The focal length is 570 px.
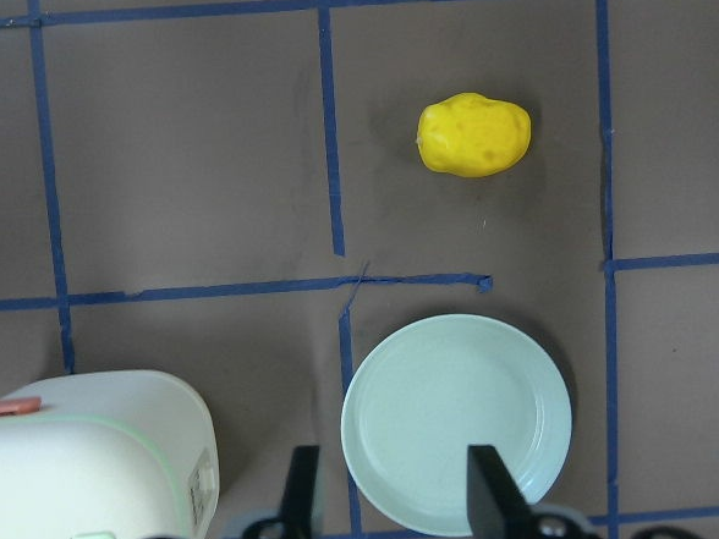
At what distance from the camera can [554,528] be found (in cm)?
11.1

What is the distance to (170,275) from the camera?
1.629 ft

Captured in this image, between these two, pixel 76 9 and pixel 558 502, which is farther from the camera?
pixel 558 502

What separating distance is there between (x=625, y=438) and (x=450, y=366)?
0.178 meters

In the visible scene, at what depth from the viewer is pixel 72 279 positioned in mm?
494

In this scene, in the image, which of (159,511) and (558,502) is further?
(558,502)

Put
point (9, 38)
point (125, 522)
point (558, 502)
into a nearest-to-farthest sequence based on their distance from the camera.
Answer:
point (125, 522) < point (9, 38) < point (558, 502)

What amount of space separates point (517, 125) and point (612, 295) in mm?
180

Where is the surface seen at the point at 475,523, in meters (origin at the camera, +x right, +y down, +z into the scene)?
(0.030, 0.066, 0.147)

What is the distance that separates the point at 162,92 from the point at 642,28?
413 mm

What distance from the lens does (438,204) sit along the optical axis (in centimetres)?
49.7

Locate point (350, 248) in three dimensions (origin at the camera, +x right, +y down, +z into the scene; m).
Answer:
(-0.008, -0.018, 0.499)

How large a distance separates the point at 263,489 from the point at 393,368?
6.49 inches

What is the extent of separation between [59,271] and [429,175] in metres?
0.334

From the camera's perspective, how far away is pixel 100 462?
33.0 centimetres

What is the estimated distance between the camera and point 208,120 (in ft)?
1.593

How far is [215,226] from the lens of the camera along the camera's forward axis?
1.620 feet

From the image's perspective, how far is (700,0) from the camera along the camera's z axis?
1.600ft

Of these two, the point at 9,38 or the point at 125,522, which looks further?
the point at 9,38

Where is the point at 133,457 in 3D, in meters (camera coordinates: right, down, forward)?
(-0.136, 0.114, 0.340)

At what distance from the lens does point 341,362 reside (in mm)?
508

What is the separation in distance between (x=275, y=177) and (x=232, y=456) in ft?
0.831

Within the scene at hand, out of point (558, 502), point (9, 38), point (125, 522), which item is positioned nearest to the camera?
point (125, 522)
